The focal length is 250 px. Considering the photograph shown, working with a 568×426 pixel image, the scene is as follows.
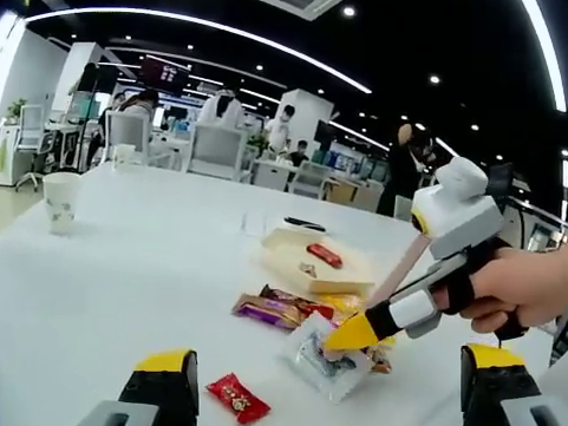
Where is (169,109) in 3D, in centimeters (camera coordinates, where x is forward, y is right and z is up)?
(549.9, -298.5, 263.7)

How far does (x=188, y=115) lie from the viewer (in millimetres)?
5463

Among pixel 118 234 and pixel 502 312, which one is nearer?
pixel 502 312

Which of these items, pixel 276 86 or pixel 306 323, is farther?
pixel 276 86

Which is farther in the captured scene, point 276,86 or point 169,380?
point 276,86

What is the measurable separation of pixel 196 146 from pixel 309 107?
3793 mm

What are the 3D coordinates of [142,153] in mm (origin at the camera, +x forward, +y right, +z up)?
(1662, -1100, 462)

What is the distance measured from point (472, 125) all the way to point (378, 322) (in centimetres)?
514.1

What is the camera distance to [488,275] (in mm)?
134

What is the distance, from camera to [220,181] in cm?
101.4

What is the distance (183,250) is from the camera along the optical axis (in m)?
0.373

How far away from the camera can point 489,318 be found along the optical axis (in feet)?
0.478

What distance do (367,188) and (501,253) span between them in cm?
446.5

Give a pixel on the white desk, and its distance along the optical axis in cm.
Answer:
[119, 282], 24.6 cm

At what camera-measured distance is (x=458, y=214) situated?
0.162 meters

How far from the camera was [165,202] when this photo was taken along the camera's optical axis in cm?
56.9

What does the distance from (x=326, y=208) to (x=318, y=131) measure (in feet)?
10.209

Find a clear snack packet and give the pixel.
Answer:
(332, 367)

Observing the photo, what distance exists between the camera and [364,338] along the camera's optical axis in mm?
170
